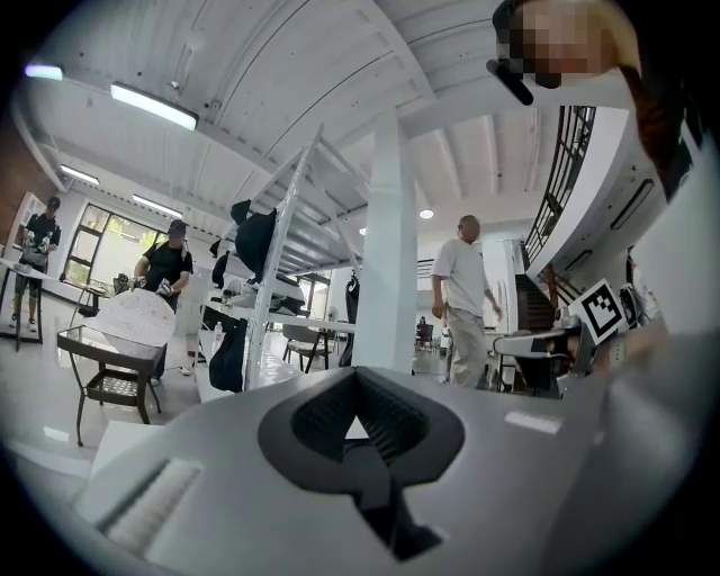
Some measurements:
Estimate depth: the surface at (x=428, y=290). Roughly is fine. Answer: approximately 6092 mm
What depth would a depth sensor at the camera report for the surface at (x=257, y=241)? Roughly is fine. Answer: approximately 491 mm
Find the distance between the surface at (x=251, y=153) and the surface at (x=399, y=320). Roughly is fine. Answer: approximately 2437 mm
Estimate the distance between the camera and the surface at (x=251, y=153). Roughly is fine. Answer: approximately 1591 mm
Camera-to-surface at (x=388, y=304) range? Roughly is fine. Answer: approximately 710 mm
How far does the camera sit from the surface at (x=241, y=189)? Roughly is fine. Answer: approximately 2323 mm
